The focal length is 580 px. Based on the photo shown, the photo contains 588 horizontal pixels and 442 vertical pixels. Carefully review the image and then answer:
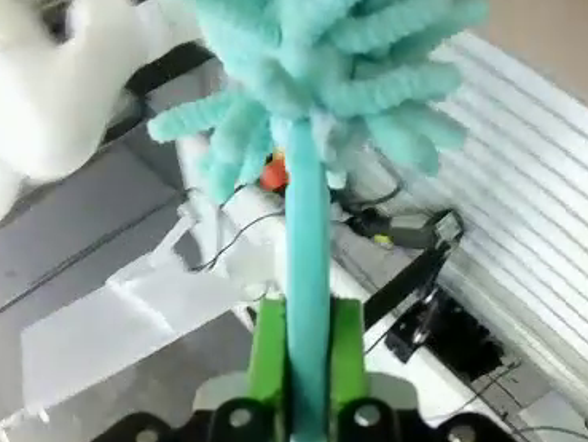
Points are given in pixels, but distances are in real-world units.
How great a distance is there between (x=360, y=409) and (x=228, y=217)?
91.0 cm

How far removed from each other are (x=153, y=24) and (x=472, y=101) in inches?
13.75

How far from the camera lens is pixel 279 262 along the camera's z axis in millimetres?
941

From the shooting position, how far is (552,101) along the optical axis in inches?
18.84

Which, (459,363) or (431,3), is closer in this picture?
(431,3)

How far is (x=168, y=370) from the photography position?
9.953 ft

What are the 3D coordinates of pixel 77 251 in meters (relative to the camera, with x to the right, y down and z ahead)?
(-1.428, 0.210, 3.622)

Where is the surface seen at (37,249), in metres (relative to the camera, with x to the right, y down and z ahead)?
(-1.675, 0.202, 3.516)

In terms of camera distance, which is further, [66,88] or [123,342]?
[123,342]

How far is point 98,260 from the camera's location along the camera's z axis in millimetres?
3633

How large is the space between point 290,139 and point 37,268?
12.123ft

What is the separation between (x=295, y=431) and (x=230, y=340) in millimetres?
3210

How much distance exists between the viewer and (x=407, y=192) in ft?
2.436

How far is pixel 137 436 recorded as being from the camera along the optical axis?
0.096 meters

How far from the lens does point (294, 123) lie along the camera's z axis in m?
0.108

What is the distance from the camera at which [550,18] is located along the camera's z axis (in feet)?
0.928

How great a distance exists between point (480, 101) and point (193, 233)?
76.1cm

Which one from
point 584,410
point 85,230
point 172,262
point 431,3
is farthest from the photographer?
point 85,230

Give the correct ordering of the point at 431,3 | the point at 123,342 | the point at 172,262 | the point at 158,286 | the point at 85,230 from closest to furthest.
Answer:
the point at 431,3
the point at 123,342
the point at 158,286
the point at 172,262
the point at 85,230

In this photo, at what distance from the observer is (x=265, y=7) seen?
10.3 centimetres

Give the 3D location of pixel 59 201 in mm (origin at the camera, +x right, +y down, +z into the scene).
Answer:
(-1652, -123, 3838)

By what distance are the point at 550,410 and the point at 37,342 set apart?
3.018 ft

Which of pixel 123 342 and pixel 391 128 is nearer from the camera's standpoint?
pixel 391 128
